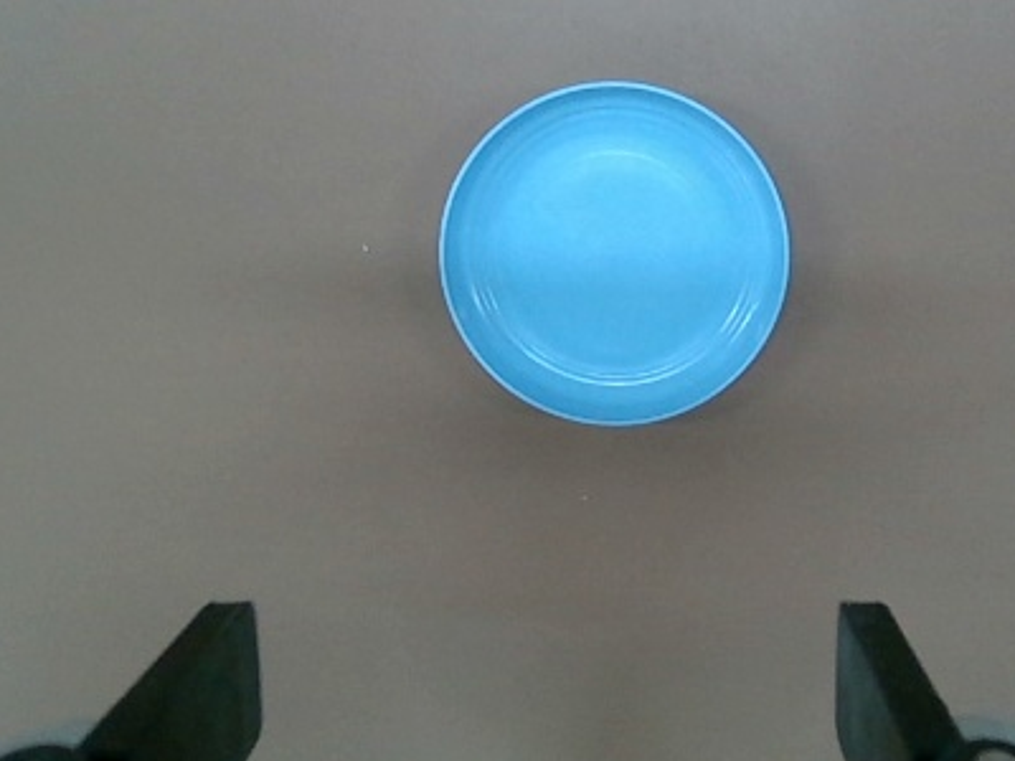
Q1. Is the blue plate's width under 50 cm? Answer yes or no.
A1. Yes.

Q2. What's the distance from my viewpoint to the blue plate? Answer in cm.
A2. About 57.2 cm.

